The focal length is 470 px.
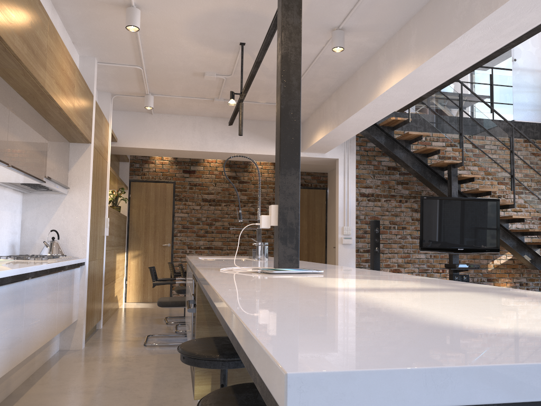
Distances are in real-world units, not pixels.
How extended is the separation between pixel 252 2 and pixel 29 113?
183 centimetres

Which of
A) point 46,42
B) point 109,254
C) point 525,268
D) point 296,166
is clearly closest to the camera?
point 296,166

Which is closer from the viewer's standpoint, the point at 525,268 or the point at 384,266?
the point at 384,266

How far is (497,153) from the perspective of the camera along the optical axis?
6.60m

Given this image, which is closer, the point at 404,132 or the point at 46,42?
the point at 46,42

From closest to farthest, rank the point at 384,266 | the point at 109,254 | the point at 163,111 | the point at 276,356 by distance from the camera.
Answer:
the point at 276,356 → the point at 109,254 → the point at 163,111 → the point at 384,266

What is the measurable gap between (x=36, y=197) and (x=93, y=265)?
2.97 feet

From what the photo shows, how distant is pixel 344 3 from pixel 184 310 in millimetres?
4544

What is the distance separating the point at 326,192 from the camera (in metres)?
8.92

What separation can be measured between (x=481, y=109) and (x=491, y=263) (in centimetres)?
255

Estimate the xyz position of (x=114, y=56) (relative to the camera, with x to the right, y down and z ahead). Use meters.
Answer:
(-1.55, -1.53, 4.66)

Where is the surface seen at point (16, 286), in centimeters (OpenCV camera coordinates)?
(-147, 44, 271)

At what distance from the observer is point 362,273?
1905mm

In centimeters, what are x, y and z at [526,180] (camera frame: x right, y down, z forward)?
(365, -43, 666)

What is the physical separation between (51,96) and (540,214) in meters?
7.60

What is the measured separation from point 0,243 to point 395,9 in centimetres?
375

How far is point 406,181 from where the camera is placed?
7.35 m

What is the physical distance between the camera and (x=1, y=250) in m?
3.97

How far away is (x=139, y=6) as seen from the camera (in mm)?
3663

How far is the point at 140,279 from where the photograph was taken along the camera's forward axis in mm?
8140

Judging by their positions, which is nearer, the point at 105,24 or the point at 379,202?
the point at 105,24

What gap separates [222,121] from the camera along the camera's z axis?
684 cm

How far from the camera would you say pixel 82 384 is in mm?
3379
